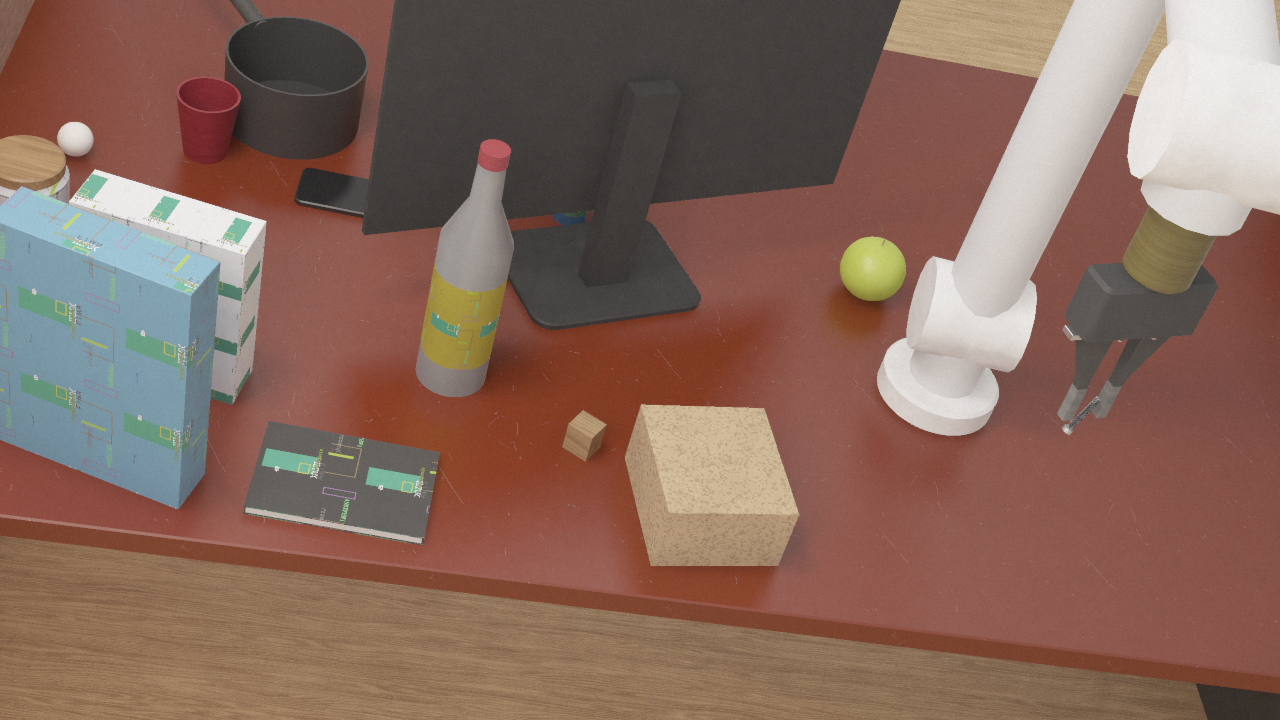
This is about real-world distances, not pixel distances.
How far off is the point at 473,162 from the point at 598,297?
25.1 cm

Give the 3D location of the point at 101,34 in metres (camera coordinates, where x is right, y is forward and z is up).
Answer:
(-0.684, 2.155, 0.413)

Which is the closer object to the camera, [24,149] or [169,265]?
[169,265]

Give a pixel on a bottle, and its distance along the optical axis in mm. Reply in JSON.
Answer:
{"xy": [468, 283], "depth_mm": 1707}

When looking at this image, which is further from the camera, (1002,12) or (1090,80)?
(1002,12)

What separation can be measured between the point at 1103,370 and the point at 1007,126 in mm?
523

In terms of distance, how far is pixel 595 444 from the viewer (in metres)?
1.78

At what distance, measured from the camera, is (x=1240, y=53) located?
4.117ft

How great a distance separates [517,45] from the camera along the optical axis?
172.4cm

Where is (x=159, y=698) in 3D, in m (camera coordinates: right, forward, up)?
(-0.663, 2.341, -0.467)

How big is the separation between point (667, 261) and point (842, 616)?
1.772 feet

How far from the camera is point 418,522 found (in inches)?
65.29

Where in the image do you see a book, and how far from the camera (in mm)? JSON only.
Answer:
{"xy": [343, 483], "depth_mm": 1674}

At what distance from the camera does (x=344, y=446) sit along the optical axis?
171.1 cm

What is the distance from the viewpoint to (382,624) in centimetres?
251.7

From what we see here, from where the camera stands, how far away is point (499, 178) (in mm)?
1653

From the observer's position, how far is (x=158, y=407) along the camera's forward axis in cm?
153.7

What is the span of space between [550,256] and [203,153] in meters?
0.42

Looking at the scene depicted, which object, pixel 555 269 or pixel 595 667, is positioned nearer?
pixel 555 269
